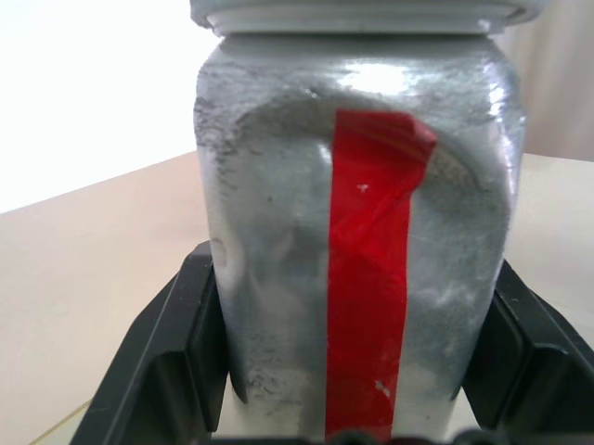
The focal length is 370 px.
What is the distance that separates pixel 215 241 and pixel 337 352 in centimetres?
2.7

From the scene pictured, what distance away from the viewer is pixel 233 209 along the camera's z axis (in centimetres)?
5.7

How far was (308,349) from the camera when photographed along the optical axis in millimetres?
61

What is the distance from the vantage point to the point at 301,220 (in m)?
0.056

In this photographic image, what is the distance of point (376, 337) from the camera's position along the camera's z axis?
59 mm

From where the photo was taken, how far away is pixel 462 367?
67mm

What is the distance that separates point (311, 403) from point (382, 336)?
0.79 inches

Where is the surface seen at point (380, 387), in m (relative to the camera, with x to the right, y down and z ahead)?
(0.014, 0.028, 0.063)

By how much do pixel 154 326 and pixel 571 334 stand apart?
0.069 m

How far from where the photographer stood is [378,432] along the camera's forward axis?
0.219ft

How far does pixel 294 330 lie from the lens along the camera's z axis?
60mm

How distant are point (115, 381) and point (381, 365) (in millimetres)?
42

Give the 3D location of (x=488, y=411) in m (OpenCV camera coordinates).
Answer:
(0.035, 0.034, 0.066)

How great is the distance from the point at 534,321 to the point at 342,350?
0.108 feet

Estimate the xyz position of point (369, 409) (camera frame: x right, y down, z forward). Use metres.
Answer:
(0.013, 0.034, 0.065)

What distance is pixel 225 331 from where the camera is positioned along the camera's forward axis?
0.226 ft

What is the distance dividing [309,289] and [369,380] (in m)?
0.020

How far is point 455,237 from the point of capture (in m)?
0.055
